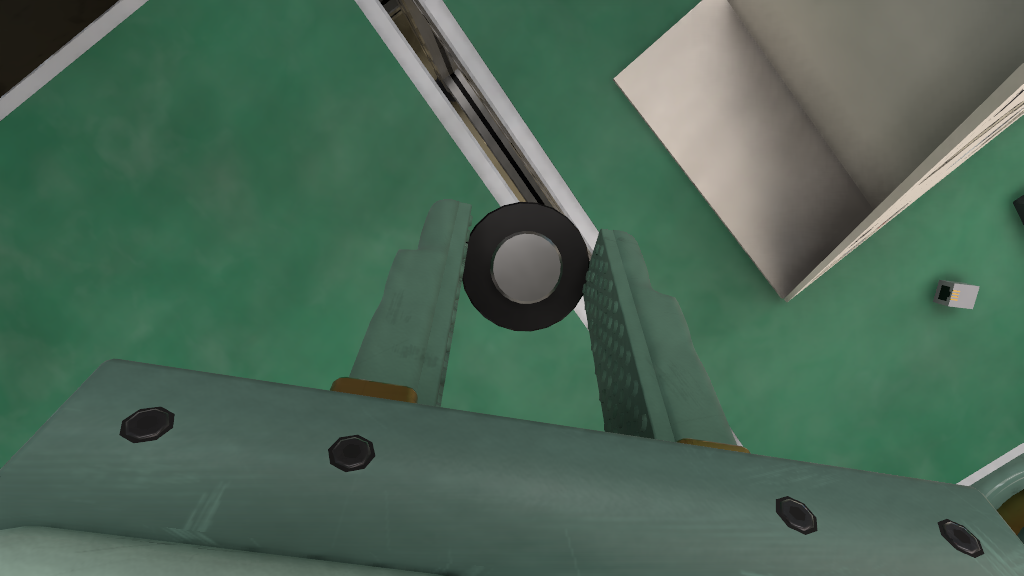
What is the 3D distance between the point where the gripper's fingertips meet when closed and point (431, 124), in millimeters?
227

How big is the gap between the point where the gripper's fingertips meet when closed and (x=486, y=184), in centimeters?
22.0

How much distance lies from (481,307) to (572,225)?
3.4 centimetres

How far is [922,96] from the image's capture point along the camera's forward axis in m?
0.264

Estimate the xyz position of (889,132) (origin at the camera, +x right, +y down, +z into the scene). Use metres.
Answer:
(0.207, -0.085, 0.302)

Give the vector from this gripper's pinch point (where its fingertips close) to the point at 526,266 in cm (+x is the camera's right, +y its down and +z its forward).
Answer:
(-0.1, 0.5, -0.3)

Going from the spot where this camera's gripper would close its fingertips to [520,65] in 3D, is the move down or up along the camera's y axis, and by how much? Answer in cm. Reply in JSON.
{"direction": "up", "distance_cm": 12.9}

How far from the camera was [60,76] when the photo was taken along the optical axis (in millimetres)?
337

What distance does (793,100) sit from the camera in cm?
35.5

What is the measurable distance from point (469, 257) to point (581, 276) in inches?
1.24

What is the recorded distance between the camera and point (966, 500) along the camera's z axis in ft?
0.231

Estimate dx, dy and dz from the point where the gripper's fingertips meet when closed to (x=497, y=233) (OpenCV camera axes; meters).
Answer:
(-0.009, -0.004, -0.002)

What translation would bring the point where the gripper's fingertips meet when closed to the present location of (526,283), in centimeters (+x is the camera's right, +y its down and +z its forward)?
(-0.1, 1.0, -0.3)

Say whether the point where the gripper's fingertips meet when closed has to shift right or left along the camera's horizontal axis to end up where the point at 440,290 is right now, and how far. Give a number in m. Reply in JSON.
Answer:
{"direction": "left", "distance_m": 0.019}

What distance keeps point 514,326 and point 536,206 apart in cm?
3.4

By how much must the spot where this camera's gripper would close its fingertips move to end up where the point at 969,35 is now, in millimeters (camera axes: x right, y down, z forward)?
(178, -89, 68)

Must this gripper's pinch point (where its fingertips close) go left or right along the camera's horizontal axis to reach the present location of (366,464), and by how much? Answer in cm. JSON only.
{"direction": "left", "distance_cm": 2.0}

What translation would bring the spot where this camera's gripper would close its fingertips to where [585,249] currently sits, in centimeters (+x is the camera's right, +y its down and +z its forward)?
(1.6, 0.1, 0.1)

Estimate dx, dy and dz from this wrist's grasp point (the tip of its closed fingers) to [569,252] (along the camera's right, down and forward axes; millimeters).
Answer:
(11, 1, 0)

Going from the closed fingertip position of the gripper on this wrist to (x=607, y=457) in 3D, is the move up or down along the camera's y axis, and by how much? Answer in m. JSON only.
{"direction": "down", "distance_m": 0.031}
